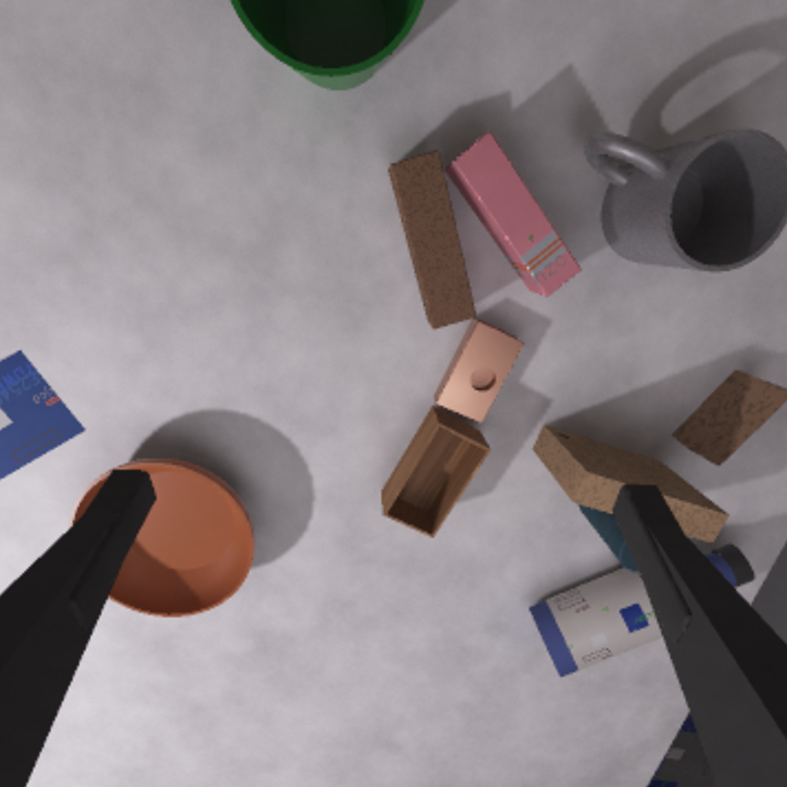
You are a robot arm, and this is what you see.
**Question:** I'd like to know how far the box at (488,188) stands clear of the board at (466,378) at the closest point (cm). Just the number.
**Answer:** 3.1

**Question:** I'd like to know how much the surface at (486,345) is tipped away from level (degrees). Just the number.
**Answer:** 0

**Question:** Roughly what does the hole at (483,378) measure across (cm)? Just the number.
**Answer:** 1.8

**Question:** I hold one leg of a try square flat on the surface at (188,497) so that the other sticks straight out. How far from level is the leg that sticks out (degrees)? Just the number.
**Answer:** 90

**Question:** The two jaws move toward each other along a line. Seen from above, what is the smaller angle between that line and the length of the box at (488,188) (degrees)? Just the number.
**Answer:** 49

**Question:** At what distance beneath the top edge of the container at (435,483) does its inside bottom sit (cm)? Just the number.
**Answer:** 3.3

